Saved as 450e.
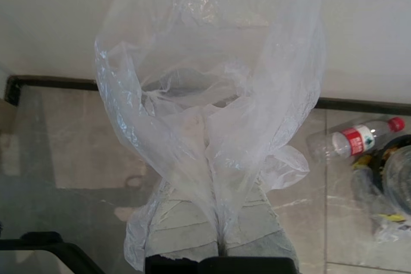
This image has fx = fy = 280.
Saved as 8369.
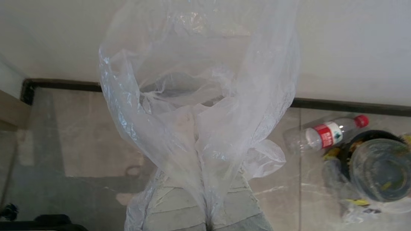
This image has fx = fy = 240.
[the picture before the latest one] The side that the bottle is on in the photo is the right.
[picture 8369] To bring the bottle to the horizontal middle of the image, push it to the left.
